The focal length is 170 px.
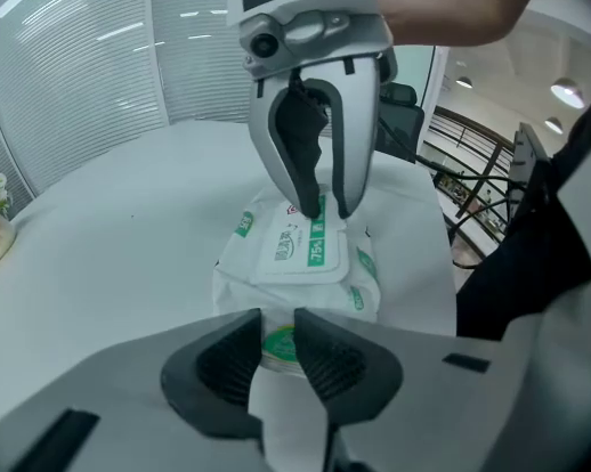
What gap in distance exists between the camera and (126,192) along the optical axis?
9.23 inches

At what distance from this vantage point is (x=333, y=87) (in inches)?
3.16

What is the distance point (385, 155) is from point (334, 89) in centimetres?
40.0

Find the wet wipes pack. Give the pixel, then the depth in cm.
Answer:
[300,277], 12.7 cm

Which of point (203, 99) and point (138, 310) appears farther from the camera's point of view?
point (203, 99)

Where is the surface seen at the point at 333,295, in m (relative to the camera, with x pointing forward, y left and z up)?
(0.114, -0.026, -0.041)

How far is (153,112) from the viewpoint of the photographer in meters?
0.555

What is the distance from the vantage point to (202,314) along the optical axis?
13.1 centimetres

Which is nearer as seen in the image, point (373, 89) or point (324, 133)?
point (373, 89)

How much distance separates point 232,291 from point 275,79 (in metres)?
0.165

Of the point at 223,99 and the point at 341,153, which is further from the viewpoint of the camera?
the point at 223,99

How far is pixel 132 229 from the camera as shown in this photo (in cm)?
17.9

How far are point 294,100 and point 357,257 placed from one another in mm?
140

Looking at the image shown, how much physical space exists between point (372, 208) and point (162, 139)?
27.32 inches

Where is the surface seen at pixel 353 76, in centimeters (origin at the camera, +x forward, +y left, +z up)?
(7.3, -3.5, 8.8)

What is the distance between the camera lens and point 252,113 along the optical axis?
0.374ft

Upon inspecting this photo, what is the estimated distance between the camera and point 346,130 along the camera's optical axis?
8.8 centimetres

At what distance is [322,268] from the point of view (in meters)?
0.117
